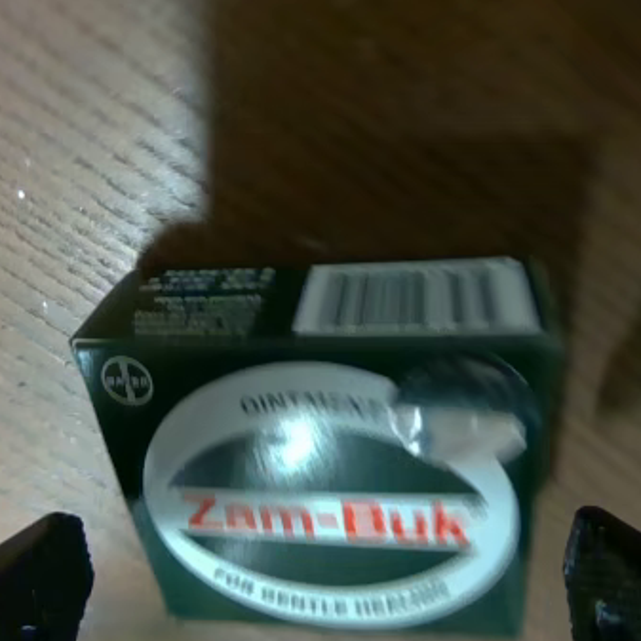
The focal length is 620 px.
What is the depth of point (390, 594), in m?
0.101
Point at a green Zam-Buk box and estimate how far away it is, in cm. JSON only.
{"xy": [326, 396], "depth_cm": 8.1}
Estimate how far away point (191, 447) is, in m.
0.089
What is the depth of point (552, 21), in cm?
7.5
